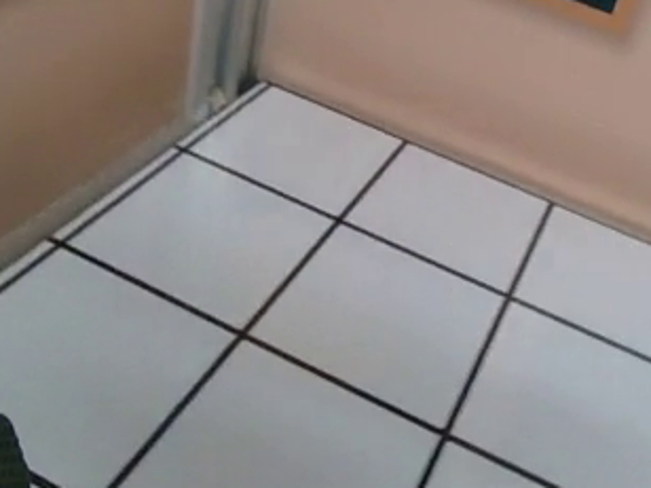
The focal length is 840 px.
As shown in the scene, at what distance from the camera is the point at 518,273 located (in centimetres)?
45.2

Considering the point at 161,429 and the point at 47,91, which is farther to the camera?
the point at 47,91

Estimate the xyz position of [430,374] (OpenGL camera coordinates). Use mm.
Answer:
(48, -59, -387)

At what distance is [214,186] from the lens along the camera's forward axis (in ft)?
1.525

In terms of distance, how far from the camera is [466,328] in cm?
41.3

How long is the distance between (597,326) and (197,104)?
288 millimetres

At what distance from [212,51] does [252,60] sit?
0.042 metres

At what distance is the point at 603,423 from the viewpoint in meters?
0.380

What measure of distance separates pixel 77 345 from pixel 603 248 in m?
0.291

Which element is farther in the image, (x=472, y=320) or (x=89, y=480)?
(x=472, y=320)

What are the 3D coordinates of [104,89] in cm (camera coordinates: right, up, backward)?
(-12.1, 8.6, -47.0)

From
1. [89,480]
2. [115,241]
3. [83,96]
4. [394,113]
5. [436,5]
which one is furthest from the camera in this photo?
[394,113]

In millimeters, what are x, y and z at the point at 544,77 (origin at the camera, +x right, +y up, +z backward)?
(136, 103, -502)

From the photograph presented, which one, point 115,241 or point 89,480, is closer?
point 89,480

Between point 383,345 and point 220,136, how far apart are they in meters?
0.177

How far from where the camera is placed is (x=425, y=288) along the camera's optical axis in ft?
1.414

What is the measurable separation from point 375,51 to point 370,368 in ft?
0.802

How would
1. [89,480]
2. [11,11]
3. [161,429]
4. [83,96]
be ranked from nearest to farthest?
[89,480] < [161,429] < [11,11] < [83,96]

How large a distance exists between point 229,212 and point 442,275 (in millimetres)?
117

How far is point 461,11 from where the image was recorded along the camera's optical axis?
50.4cm

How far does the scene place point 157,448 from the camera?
337 millimetres

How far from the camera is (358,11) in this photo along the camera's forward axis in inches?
21.12

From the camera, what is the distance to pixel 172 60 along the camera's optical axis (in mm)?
522
